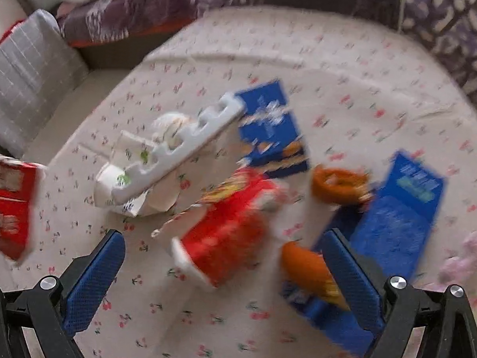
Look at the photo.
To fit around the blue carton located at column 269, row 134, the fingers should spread 52 mm.
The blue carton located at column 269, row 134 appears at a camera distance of 217 mm.
